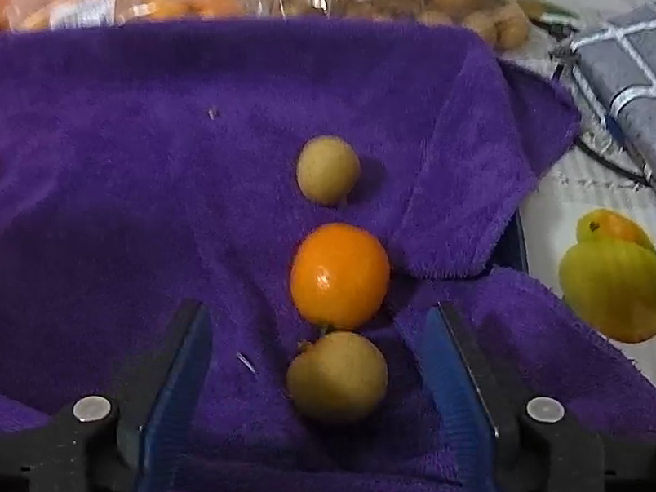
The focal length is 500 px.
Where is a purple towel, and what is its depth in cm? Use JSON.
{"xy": [133, 183], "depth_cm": 21.0}
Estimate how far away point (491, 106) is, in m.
0.189
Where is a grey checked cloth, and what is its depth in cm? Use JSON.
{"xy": [644, 73], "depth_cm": 19.8}
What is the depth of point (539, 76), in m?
0.220
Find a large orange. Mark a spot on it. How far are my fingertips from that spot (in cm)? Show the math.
Where the fingertips would meet: pixel (322, 323), depth ≈ 12.9 cm
Large orange: pixel (341, 264), depth ≈ 14.7 cm
Forward = object depth - fingertip depth = 14.7 - 12.9 = 1.8 cm
Right of the fingertips ≈ 0.6 cm
Down from the fingertips ≈ -1.3 cm
Straight-line distance = √(forward² + right² + down²) = √(1.8² + 0.6² + (-1.3)²) = 2.3 cm
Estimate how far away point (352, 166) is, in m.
0.189
